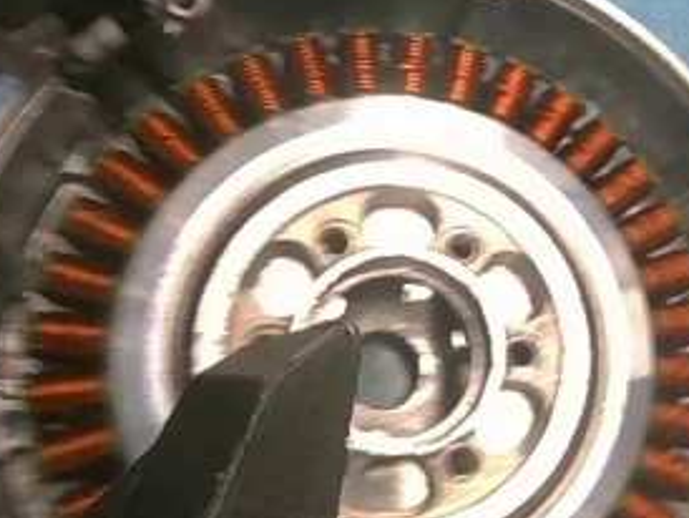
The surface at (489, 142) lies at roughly 12.7 cm from the camera.
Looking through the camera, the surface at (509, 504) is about 11.5 cm away.
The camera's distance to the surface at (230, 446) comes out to 7.5 cm.
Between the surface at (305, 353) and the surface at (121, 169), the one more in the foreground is the surface at (305, 353).
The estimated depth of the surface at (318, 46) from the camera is 12.8 cm.
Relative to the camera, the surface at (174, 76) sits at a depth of 12.3 cm.
